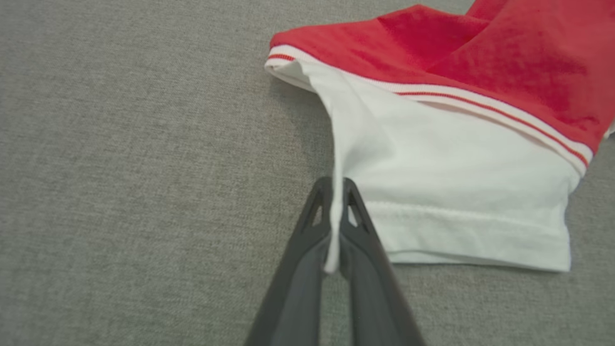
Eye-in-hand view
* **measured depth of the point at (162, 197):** 5.0 inches
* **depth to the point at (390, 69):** 6.2 inches
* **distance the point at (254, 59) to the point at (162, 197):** 3.7 inches
